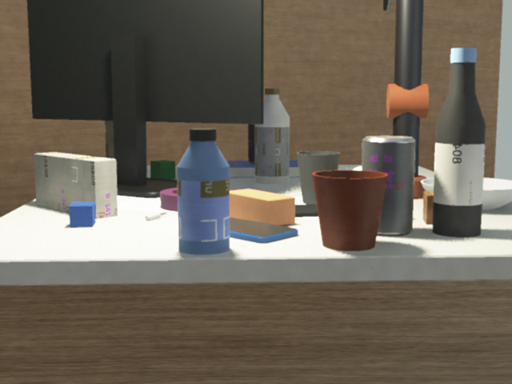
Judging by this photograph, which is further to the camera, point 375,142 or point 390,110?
point 390,110

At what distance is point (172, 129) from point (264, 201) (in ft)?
10.762

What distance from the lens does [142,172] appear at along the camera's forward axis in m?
1.244

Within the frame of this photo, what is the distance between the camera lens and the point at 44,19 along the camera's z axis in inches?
52.87

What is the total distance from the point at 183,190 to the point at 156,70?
0.522m

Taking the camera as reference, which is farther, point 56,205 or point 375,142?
point 56,205

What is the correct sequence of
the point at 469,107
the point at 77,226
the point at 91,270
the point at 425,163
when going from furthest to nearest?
the point at 425,163
the point at 77,226
the point at 469,107
the point at 91,270

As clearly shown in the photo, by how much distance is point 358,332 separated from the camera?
114.15 inches

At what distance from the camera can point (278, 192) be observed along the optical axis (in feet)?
4.060

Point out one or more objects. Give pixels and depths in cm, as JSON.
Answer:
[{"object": "box", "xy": [76, 182], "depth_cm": 99.9}, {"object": "can", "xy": [399, 181], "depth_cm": 83.7}]

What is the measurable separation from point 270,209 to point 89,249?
244 millimetres

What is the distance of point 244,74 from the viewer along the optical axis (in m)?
1.125

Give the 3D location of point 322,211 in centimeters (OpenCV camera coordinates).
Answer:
(7.5, 2.2, 77.8)

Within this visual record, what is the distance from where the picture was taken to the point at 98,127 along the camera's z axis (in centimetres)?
385.7

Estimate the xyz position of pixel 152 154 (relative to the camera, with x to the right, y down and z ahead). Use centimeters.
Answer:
(-61.7, -22.6, 406.6)

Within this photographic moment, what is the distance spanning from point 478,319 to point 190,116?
7.505 ft

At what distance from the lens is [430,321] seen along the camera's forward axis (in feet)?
9.980

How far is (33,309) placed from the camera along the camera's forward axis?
3.219 meters
